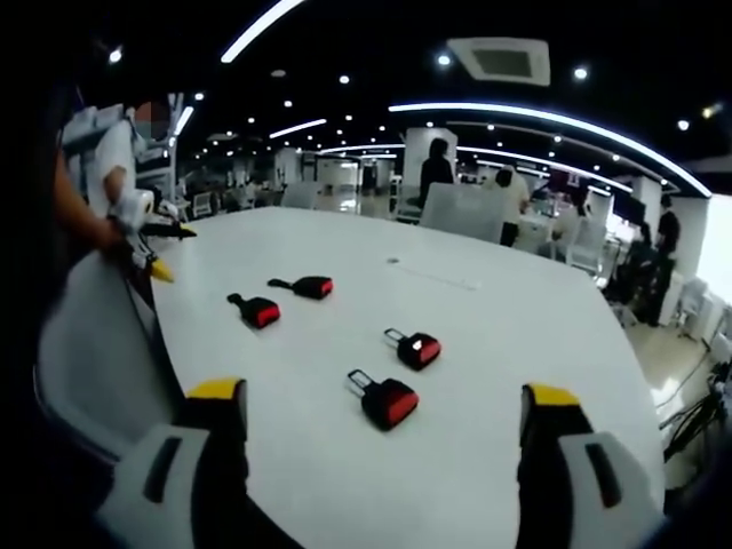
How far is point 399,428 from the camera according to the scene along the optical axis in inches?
8.72

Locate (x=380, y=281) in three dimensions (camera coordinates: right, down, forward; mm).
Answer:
(16, 4, 568)

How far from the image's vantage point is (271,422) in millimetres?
211

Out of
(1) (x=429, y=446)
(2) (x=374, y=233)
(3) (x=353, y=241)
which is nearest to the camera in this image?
(1) (x=429, y=446)

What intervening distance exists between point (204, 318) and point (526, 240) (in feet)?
10.349

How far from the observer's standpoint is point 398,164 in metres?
5.714

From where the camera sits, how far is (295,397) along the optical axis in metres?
0.250

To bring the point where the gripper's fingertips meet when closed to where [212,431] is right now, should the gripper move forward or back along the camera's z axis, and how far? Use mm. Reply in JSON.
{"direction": "back", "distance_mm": 65}

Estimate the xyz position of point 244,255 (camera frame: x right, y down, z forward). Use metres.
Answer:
(-0.415, -0.078, 0.694)

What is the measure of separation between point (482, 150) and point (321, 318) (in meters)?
6.581

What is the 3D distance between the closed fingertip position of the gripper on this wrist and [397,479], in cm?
12.8

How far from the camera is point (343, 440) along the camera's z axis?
20.3cm

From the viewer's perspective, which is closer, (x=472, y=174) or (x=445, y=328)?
(x=445, y=328)

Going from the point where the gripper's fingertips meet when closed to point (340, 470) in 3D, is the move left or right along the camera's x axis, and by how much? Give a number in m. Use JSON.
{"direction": "left", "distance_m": 0.035}

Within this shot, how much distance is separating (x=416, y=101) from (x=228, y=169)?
16.708 ft

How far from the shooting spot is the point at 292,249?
761 mm

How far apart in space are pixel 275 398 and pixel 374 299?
289 millimetres

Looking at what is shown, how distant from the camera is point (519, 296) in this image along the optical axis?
1.747 feet

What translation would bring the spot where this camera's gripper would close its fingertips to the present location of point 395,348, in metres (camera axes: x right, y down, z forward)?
(0.028, 0.040, 0.223)

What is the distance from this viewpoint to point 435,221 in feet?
4.094

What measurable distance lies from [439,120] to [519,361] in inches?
233.01

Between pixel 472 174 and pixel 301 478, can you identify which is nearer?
pixel 301 478

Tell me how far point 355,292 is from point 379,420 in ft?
1.043

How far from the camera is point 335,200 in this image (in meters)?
5.763

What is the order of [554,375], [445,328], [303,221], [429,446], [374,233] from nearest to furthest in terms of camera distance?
[429,446] < [554,375] < [445,328] < [374,233] < [303,221]

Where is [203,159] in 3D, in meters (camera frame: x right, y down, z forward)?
(-4.513, -3.191, 4.615)
